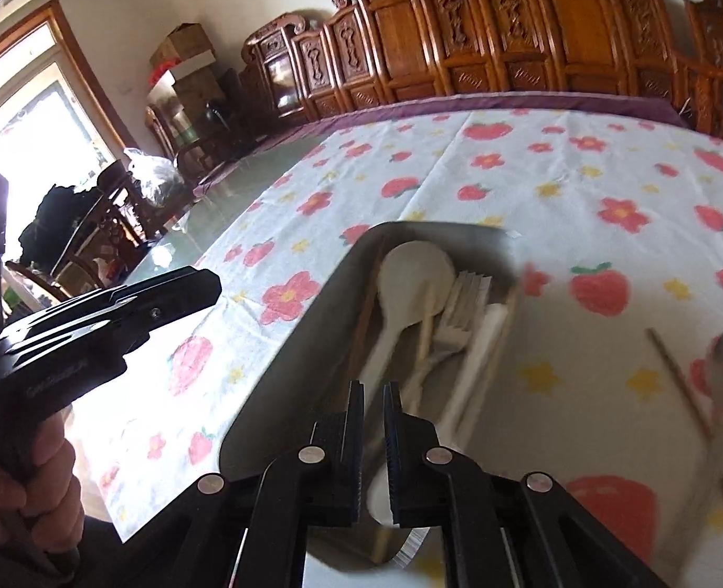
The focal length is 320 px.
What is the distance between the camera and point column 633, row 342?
15.3 centimetres
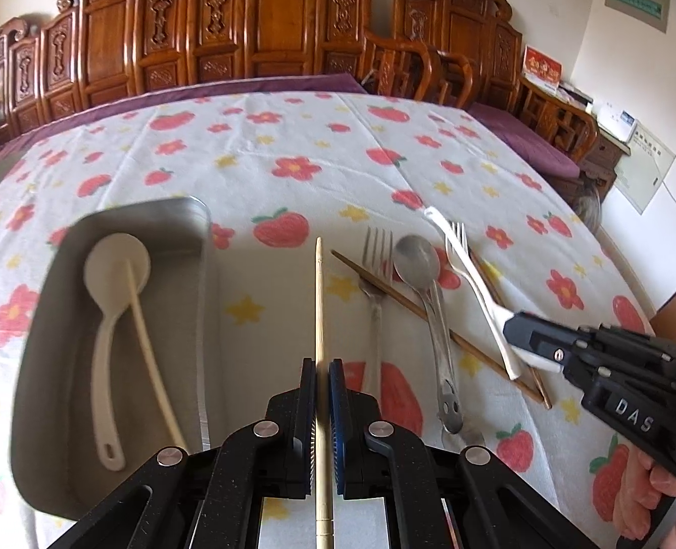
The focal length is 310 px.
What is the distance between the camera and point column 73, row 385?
14.5 centimetres
